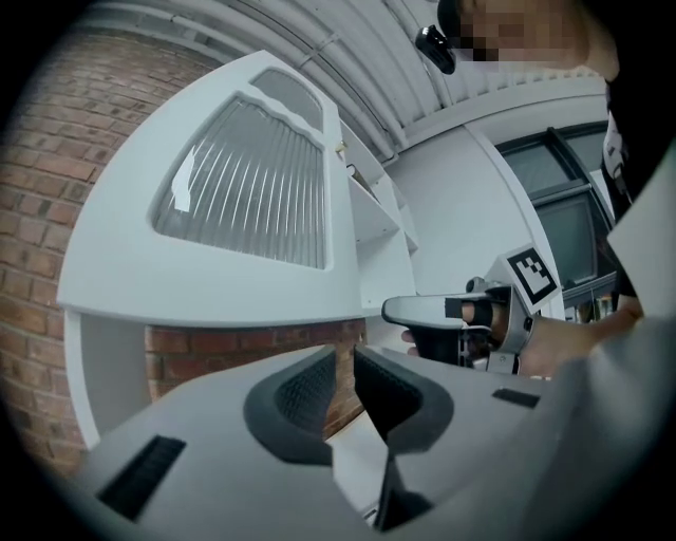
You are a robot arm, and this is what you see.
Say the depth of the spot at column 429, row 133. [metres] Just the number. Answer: 1.098
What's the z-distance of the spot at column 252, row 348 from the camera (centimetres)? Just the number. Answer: 36.8
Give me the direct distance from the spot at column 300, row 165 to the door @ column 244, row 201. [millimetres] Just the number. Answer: 120
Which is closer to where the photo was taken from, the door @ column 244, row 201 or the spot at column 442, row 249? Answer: door @ column 244, row 201
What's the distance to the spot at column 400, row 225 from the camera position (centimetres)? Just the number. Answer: 62.5
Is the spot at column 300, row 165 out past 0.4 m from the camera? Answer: no
